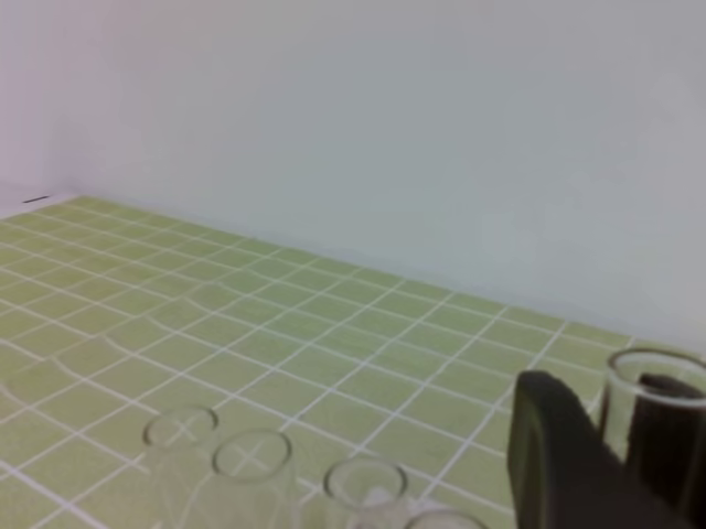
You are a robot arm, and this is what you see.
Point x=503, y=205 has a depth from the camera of 54 centimeters.
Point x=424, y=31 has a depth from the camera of 53 centimeters.
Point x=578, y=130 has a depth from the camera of 48 centimeters.
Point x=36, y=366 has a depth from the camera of 45 centimeters.
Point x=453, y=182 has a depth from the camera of 55 centimeters.
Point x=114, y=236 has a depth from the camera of 70 centimeters.
